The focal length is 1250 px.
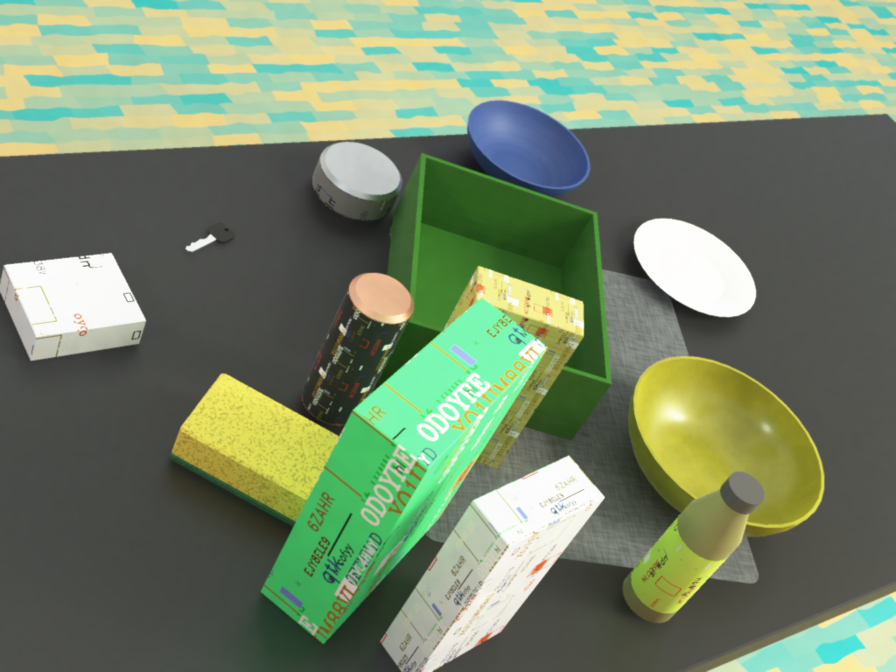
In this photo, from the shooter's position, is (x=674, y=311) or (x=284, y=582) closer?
(x=284, y=582)

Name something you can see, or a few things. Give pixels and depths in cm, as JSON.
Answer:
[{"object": "bottle", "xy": [692, 549], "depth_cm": 95.9}, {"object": "box", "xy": [400, 465], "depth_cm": 76.5}]

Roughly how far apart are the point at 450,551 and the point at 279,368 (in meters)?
0.30

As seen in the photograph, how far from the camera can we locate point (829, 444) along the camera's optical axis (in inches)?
49.95

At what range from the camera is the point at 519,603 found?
3.023 feet

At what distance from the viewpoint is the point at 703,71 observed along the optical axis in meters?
3.56

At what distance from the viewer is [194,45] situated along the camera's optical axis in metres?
2.72

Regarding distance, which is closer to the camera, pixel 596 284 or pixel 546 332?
pixel 546 332

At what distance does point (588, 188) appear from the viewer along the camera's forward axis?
1.42 meters

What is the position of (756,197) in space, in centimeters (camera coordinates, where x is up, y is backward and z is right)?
(17.1, -155.1, 38.1)

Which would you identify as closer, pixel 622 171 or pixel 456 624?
pixel 456 624

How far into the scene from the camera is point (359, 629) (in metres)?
0.91

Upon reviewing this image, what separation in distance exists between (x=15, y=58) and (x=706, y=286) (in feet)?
5.44

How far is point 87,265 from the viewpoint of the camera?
1013 mm

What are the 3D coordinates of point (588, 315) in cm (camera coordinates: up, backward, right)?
(1.9, -117.0, 13.1)

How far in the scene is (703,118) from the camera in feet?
11.06

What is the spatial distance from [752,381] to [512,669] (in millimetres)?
405

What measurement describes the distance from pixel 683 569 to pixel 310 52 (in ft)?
7.00
